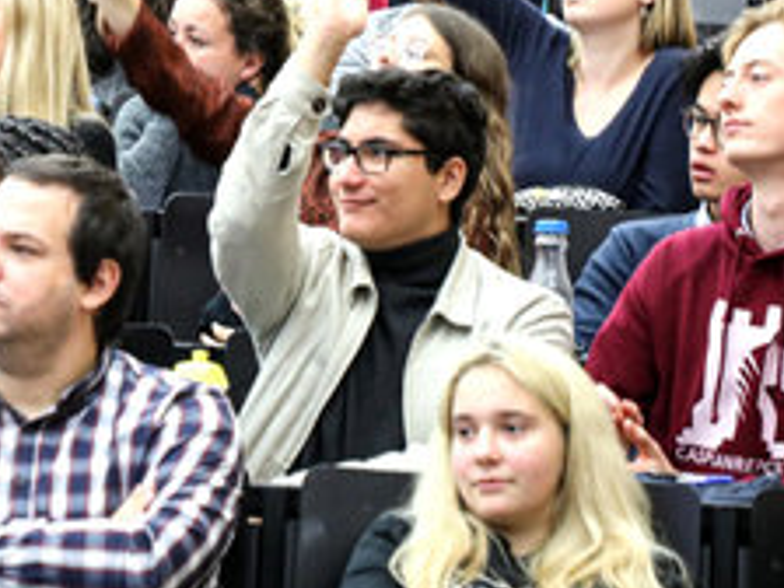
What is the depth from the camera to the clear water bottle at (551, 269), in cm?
720.0
